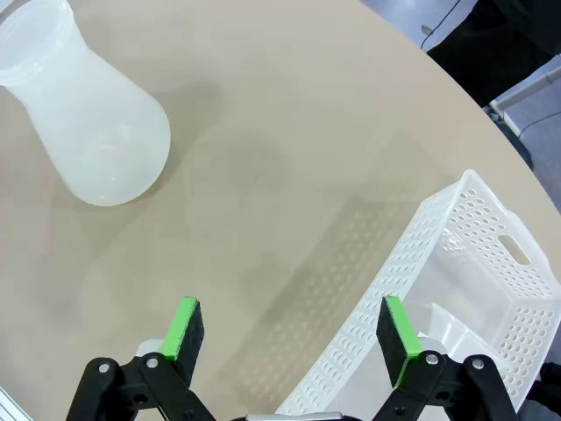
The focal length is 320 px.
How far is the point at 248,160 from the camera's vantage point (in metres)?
0.269

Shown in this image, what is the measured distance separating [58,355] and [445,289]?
379 mm

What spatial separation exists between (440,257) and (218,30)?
0.323 m

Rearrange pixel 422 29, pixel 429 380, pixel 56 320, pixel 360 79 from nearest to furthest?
1. pixel 429 380
2. pixel 56 320
3. pixel 360 79
4. pixel 422 29

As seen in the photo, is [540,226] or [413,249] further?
[540,226]

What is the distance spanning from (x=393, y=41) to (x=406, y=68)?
40mm

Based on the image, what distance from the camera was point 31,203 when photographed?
0.228m

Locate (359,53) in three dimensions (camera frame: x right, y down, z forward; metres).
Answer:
(0.085, -0.176, 0.308)

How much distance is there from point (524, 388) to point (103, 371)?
13.87 inches

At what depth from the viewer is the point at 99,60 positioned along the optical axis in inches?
5.54

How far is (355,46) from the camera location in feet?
1.012

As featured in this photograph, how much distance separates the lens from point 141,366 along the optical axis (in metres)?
0.094

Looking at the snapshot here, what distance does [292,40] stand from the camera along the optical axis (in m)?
0.294

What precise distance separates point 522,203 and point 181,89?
1.397 feet

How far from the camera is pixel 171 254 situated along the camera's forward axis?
24.7cm

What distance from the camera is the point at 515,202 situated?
32.7 cm

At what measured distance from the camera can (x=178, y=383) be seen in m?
0.087

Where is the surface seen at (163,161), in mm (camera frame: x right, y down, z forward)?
(-96, -44, 243)

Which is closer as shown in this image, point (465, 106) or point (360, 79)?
point (360, 79)

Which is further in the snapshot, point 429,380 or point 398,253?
point 398,253

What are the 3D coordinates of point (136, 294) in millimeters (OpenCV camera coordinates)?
(-120, 65, 238)

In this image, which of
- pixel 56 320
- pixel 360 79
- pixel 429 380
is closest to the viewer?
pixel 429 380

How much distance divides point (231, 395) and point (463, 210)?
0.265m
